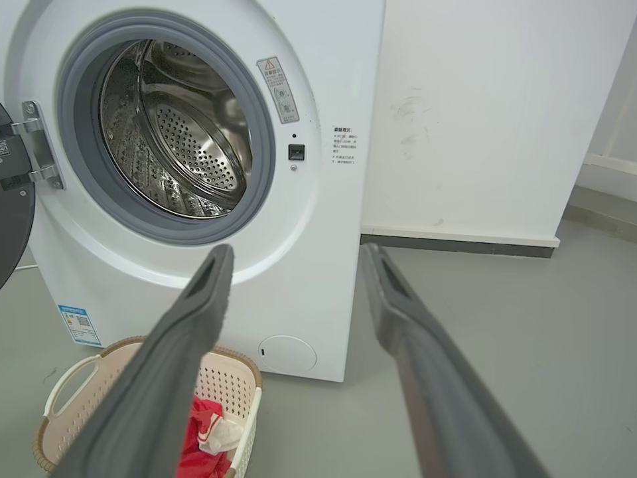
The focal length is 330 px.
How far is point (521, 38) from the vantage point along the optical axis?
84.3cm

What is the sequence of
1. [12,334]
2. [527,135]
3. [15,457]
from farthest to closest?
[527,135] > [12,334] > [15,457]

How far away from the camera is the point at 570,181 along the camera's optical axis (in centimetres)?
101.0

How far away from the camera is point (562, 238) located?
49.28 inches

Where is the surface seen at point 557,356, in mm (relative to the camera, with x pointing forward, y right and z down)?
(774, 540, 267)

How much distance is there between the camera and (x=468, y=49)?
0.862 metres

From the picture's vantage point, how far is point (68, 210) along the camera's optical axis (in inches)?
21.13

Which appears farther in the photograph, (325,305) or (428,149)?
(428,149)

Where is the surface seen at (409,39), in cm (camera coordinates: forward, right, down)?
(85.8, 23.4, -51.7)

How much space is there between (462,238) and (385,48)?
0.620m

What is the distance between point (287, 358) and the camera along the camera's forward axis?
2.096ft

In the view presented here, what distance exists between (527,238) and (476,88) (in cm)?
50.7

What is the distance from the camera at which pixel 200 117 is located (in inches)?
31.74

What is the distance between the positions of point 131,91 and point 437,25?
77.5 centimetres

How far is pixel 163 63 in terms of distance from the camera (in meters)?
0.752

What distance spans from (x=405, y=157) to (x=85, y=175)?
0.824 meters

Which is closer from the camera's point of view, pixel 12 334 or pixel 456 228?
pixel 12 334
